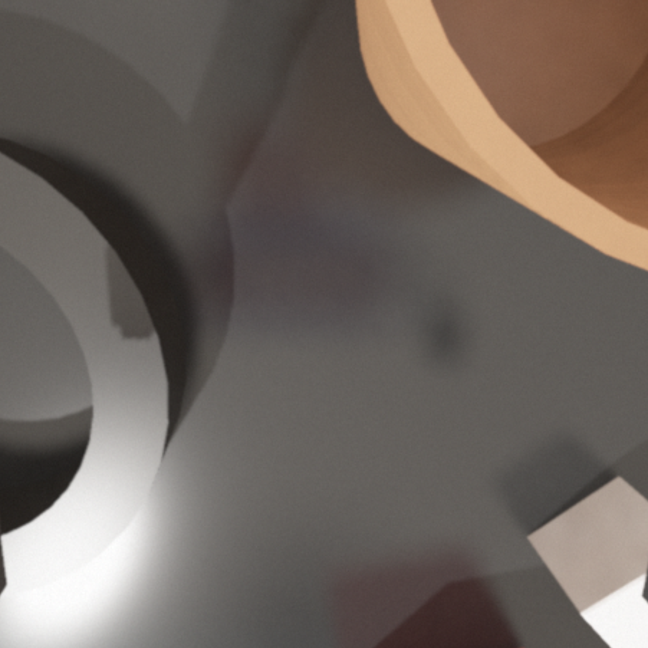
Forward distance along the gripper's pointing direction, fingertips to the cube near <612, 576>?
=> approximately 3.1 cm
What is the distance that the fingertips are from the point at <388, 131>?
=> approximately 8.7 cm
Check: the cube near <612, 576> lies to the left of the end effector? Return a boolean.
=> false
